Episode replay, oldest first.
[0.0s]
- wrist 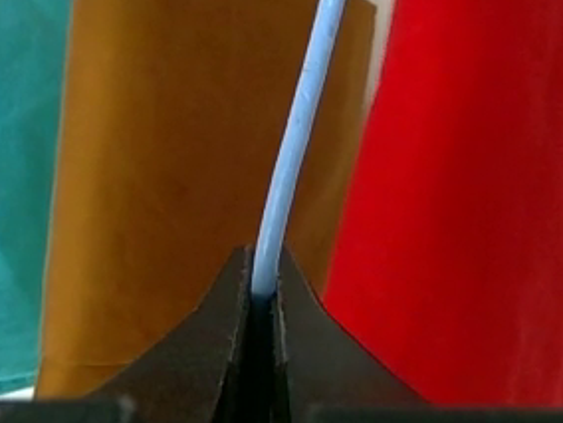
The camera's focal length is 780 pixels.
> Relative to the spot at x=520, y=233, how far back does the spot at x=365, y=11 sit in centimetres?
23.7 centimeters
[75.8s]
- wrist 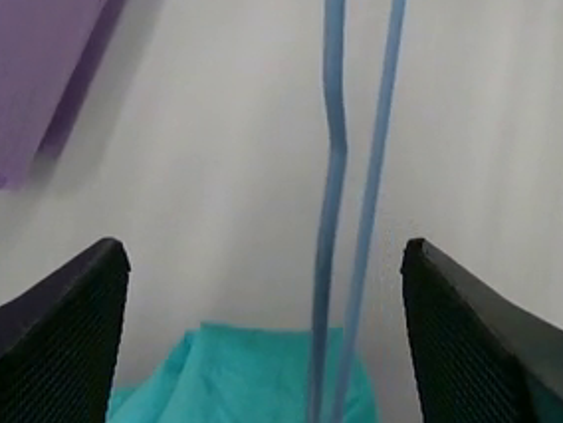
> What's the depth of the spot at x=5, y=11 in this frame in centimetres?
43.3 centimeters
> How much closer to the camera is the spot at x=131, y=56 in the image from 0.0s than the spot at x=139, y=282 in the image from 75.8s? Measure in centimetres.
20.3 centimeters
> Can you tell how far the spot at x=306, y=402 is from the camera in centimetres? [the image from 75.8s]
29.3 centimeters
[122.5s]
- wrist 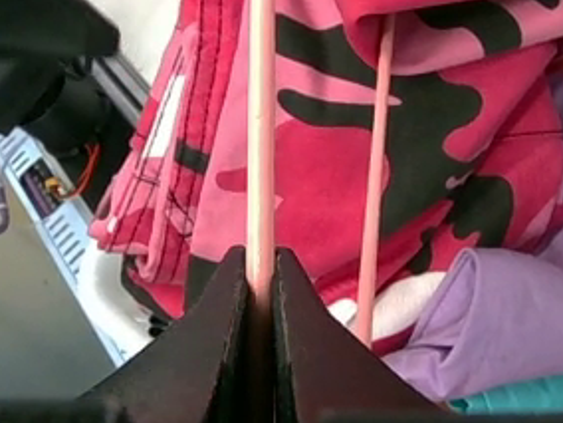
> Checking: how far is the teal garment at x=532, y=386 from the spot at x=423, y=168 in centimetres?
8.6 centimeters
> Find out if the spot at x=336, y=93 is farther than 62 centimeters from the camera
nope
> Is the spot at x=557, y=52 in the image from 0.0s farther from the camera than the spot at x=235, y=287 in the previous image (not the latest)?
nope
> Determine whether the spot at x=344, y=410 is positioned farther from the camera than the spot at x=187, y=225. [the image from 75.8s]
nope
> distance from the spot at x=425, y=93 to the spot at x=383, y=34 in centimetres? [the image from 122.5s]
3.2 centimeters
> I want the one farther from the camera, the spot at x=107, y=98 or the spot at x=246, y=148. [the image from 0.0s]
the spot at x=246, y=148
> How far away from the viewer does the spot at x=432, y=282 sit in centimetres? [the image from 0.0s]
21.9 centimeters
